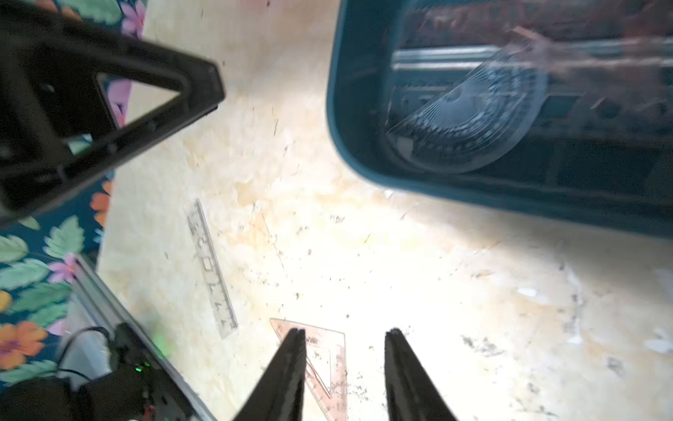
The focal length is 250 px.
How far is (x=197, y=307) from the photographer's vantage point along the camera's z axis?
0.324 metres

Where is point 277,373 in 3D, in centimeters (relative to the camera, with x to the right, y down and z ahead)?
(-1.7, 4.3, 7.3)

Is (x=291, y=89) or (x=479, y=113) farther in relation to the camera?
(x=291, y=89)

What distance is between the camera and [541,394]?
0.155m

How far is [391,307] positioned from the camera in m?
0.200

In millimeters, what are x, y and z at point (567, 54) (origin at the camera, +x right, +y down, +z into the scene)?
(138, -87, 142)

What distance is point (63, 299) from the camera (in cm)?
51.8

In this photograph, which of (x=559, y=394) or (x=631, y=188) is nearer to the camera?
(x=631, y=188)

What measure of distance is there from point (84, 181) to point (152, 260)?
351 millimetres

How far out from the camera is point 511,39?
0.155 metres

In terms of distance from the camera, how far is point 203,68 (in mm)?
100

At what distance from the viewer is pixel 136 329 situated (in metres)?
0.396

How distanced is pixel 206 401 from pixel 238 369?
0.076m

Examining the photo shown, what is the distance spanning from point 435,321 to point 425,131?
13.1 cm

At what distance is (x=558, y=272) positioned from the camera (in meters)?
0.150

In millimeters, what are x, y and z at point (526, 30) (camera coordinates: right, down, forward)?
(121, -107, 151)

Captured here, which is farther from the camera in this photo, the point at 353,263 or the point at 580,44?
the point at 353,263

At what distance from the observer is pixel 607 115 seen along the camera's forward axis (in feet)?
0.442

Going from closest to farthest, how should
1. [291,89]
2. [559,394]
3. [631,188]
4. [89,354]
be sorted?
1. [631,188]
2. [559,394]
3. [291,89]
4. [89,354]

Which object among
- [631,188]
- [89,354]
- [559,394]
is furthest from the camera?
[89,354]

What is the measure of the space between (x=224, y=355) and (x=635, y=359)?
0.345 m

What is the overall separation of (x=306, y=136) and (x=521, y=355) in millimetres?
229

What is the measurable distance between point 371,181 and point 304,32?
0.192 meters
